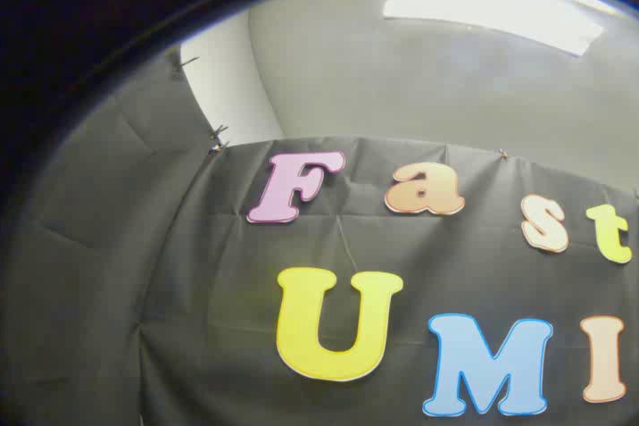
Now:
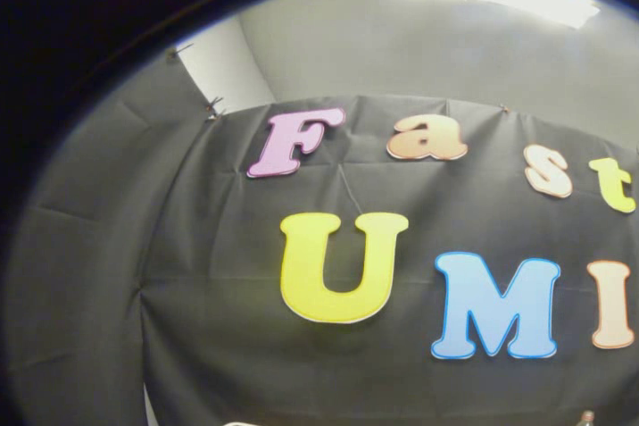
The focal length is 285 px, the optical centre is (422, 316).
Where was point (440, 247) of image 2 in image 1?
[434, 307]
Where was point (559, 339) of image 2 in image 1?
[549, 397]
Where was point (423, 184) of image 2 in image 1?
[419, 240]
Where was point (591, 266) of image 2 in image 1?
[584, 322]
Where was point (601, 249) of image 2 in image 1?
[595, 303]
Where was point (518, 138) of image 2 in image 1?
[516, 188]
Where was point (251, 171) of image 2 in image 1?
[250, 216]
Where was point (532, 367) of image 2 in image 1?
[521, 423]
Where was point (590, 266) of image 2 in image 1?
[583, 323]
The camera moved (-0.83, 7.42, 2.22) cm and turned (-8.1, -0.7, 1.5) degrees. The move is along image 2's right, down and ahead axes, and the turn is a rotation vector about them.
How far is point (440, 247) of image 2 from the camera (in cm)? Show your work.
In image 1: (434, 307)
Lens distortion: too large to triangulate
Depth by eye ≈ 78.6 cm
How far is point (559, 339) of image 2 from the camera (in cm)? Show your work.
In image 1: (549, 397)
Lens distortion: too large to triangulate
Depth by eye ≈ 78.6 cm
